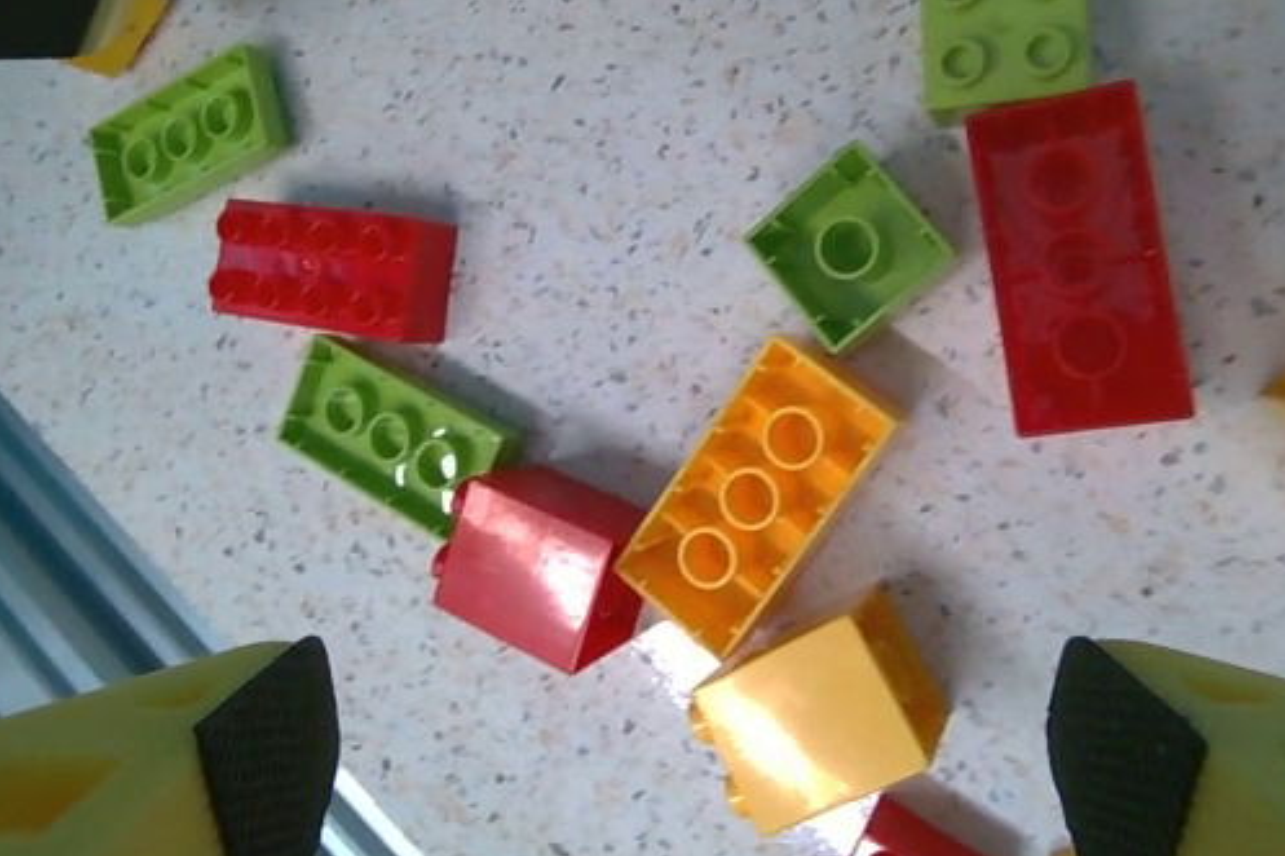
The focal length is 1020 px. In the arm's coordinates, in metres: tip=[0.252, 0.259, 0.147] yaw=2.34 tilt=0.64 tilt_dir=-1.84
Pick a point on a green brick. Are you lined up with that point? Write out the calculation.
Green brick: pixel (854, 252)
Spot straight below the gripper: (913, 523)
Gap right in the picture ≈ -0.007 m
Gap up in the picture ≈ 0.057 m
Picture right, in the arm's axes = (cos(yaw), sin(yaw)) = (cos(2.34), sin(2.34)) = (-0.696, 0.718)
Picture up, in the arm's axes = (-sin(yaw), cos(yaw)) = (-0.718, -0.696)
Move = gap right × picture right + gap up × picture up = -0.007 × (-0.696, 0.718) + 0.057 × (-0.718, -0.696) = (-0.036, -0.045) m
Goal = tip + move = (0.252, 0.259) + (-0.036, -0.045) = (0.216, 0.214) m
Distance to move = √((-0.036)² + (-0.045)²) = 0.058 m
Lined up (within 0.02 m)? 0.058 ≥ 0.02, so no
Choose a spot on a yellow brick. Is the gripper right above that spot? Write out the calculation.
Yellow brick: pixel (743, 513)
Spot straight below the gripper: (913, 523)
Gap right in the picture ≈ -0.033 m
Gap up in the picture ≈ 0.004 m
Picture right, in the arm's axes = (cos(yaw), sin(yaw)) = (cos(2.34), sin(2.34)) = (-0.696, 0.718)
Picture up, in the arm's axes = (-sin(yaw), cos(yaw)) = (-0.718, -0.696)
Move = gap right × picture right + gap up × picture up = -0.033 × (-0.696, 0.718) + 0.004 × (-0.718, -0.696) = (0.020, -0.026) m
Goal = tip + move = (0.252, 0.259) + (0.020, -0.026) = (0.272, 0.233) m
Distance to move = √(0.020² + (-0.026)²) = 0.033 m
Lined up (within 0.02 m)? 0.033 ≥ 0.02, so no
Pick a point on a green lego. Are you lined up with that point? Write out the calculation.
Green lego: pixel (1001, 9)
Spot straight below the gripper: (913, 523)
Gap right in the picture ≈ 0.024 m
Gap up in the picture ≈ 0.104 m
Picture right, in the arm's axes = (cos(yaw), sin(yaw)) = (cos(2.34), sin(2.34)) = (-0.696, 0.718)
Picture up, in the arm's axes = (-sin(yaw), cos(yaw)) = (-0.718, -0.696)
Move = gap right × picture right + gap up × picture up = 0.024 × (-0.696, 0.718) + 0.104 × (-0.718, -0.696) = (-0.091, -0.055) m
Goal = tip + move = (0.252, 0.259) + (-0.091, -0.055) = (0.161, 0.204) m
Distance to move = √((-0.091)² + (-0.055)²) = 0.106 m
Lined up (within 0.02 m)? 0.106 ≥ 0.02, so no
